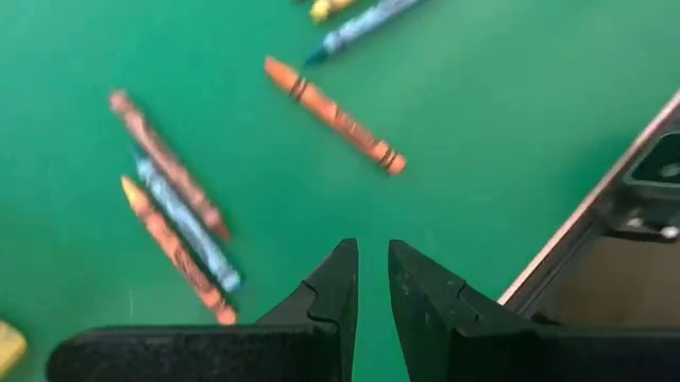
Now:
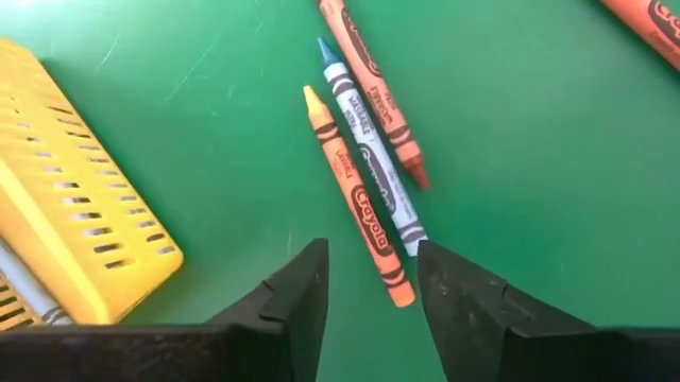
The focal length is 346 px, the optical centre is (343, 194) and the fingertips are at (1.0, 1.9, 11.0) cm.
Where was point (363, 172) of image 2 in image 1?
[181, 236]
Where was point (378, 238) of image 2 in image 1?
[201, 281]
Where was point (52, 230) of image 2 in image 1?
out of view
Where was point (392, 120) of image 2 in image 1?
[195, 195]
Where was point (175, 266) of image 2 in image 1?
[20, 349]
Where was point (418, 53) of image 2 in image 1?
[206, 146]
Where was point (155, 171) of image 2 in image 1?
out of view
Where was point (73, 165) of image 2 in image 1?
out of view
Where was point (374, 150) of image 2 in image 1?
[185, 218]
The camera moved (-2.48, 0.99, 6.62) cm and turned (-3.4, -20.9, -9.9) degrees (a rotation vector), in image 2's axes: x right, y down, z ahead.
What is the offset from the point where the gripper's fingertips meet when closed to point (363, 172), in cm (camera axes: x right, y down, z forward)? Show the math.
Match in image 1: (181, 236)
Lens distortion: small
Corrected for the turn = (181, 236) rotated by (3.4, 20.9, 9.9) degrees = (315, 197)
Parallax in x = 315 − 363 = -48 px
Pixels from centre = 315 − 343 = -28 px
Depth = (focal length × move right − pixels from centre × move ahead) / parallax = (346 × (-2.48) − (-28) × 6.62) / (-48) = (-858.08 − (-185.36)) / (-48) = -672.72 / (-48) = 14.0 cm
Right of the camera = (x − centre x) × depth / focal length = (363 − 343) × 14.0 / 346 = 0.8 cm
Down from the camera = (y − centre y) × depth / focal length = (172 − 194) × 14.0 / 346 = -0.9 cm
Offset = (right, down, depth) − fingertips = (0.8, -0.9, 14.0) − (1.0, 1.9, 11.0) = (-0.2, -2.8, 3.0) cm
Would closing now pinch that exact spot? no
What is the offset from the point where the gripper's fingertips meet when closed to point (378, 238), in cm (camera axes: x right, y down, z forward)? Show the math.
Match in image 1: (201, 281)
Lens distortion: small
Corrected for the turn = (201, 281) rotated by (3.4, 20.9, 9.9) degrees = (325, 240)
Parallax in x = 325 − 378 = -53 px
Pixels from centre = 325 − 343 = -18 px
Depth = (focal length × move right − pixels from centre × move ahead) / parallax = (346 × (-2.48) − (-18) × 6.62) / (-53) = (-858.08 − (-119.16)) / (-53) = -738.92 / (-53) = 13.9 cm
Right of the camera = (x − centre x) × depth / focal length = (378 − 343) × 13.9 / 346 = 1.4 cm
Down from the camera = (y − centre y) × depth / focal length = (238 − 194) × 13.9 / 346 = 1.8 cm
Offset = (right, down, depth) − fingertips = (1.4, 1.8, 13.9) − (1.0, 1.9, 11.0) = (0.4, -0.1, 2.9) cm
Would closing now pinch that exact spot? no
